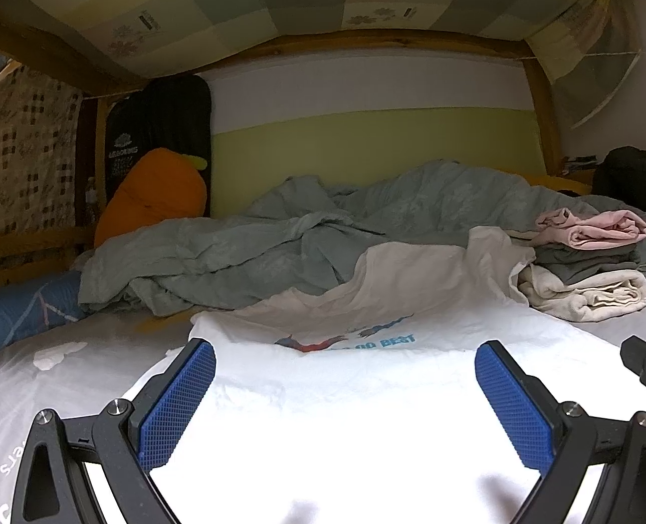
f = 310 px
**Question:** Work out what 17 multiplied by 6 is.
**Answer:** 102

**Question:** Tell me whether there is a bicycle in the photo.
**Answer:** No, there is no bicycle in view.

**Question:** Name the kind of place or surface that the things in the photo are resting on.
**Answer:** A bed, apparently a bunk

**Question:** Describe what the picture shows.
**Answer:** Two gripper fingers with blue pads reach over a white cloth spread on a bed, with a rumpled grey-green cover, folded fabrics and an orange cushion-like object behind it.

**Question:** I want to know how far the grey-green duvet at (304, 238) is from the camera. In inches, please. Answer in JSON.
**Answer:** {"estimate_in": 26.8}

